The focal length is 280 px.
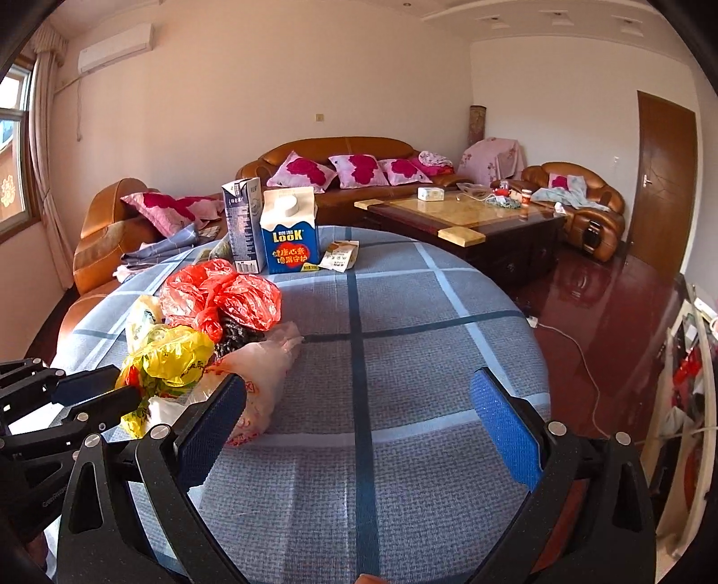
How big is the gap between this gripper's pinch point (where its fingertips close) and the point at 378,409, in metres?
0.064

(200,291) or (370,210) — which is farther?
(370,210)

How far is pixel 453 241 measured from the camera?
3.205 feet

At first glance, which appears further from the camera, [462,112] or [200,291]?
[462,112]

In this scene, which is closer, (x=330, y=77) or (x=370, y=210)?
(x=370, y=210)

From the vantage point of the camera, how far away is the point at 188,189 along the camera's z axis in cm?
213.9

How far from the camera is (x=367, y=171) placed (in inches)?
90.72

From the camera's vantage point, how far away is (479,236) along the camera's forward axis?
977 mm

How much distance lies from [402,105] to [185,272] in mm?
3544

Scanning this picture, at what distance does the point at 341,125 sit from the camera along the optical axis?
261.4 centimetres

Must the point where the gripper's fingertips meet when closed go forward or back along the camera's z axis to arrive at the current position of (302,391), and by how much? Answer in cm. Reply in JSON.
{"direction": "forward", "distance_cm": 6.5}

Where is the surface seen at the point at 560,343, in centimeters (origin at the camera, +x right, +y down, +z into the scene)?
(100.0, 23.7, 106.9)

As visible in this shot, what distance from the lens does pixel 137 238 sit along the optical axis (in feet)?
3.482

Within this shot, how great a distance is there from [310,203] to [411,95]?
3539 millimetres

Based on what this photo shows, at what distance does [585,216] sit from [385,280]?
2587 millimetres

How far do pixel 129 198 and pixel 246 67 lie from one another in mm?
1835

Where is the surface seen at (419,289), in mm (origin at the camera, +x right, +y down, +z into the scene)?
(71, -6, 301)

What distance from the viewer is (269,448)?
0.151 metres

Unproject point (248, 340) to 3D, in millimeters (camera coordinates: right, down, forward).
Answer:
(-81, 34, 197)

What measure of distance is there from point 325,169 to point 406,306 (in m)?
2.268

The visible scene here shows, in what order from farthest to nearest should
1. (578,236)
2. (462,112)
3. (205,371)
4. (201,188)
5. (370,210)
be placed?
1. (462,112)
2. (201,188)
3. (578,236)
4. (370,210)
5. (205,371)

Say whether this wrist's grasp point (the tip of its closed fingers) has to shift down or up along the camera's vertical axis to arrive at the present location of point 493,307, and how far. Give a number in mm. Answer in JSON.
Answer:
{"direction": "up", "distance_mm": 23}

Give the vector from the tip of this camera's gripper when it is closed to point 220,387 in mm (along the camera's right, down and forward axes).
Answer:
(-52, -1, -37)

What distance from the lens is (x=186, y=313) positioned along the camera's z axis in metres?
0.208

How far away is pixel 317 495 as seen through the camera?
0.122 m

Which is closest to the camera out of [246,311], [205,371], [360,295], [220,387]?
[220,387]

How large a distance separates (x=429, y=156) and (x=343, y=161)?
3.121 ft
